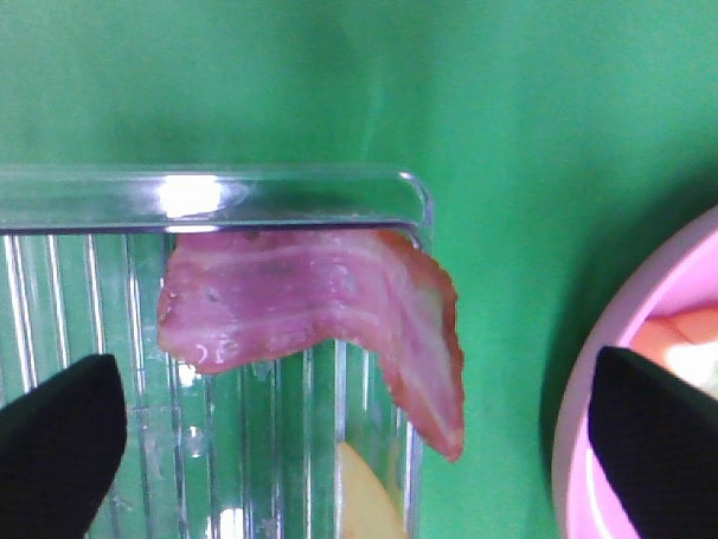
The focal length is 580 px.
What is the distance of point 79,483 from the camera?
105 mm

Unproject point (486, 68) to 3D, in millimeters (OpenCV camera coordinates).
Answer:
(41, -64, 185)

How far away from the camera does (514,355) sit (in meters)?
0.215

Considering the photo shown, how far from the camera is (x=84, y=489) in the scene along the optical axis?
0.106m

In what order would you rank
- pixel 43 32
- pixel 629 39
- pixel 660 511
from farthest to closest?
pixel 629 39
pixel 43 32
pixel 660 511

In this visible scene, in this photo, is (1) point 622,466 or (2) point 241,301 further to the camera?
(2) point 241,301

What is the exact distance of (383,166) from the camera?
188 mm

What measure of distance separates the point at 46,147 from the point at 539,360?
178mm

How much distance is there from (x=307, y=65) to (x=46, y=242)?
95 mm

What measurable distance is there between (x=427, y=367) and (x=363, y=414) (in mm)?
84

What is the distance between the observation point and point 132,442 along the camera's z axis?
20.0cm

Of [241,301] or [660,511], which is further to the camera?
[241,301]

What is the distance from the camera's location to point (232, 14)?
0.555ft

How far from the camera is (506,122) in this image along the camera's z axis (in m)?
0.190

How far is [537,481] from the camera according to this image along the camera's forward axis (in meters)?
0.231

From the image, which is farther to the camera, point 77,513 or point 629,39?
point 629,39

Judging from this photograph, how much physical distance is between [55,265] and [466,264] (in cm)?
13.2

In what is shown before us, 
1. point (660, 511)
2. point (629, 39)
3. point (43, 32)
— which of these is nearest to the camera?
point (660, 511)

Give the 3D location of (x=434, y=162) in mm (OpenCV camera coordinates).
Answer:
(25, -35, 190)

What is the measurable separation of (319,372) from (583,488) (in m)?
0.096

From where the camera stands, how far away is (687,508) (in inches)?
3.69

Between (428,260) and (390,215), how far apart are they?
0.210 feet

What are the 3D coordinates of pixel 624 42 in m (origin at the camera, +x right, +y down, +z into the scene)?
(0.087, -0.074, 0.189)
